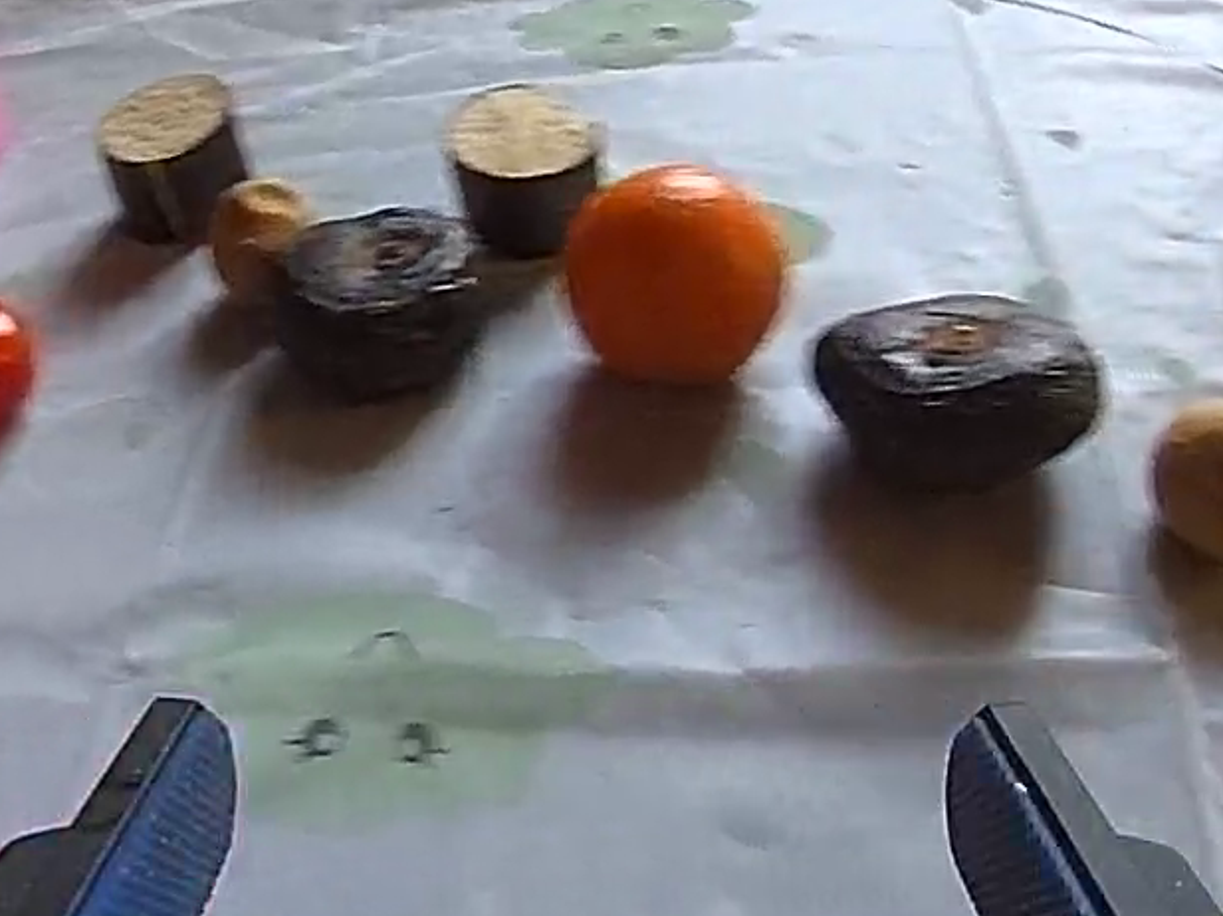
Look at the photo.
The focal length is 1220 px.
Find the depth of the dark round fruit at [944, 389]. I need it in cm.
18
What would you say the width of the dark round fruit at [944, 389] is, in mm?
43
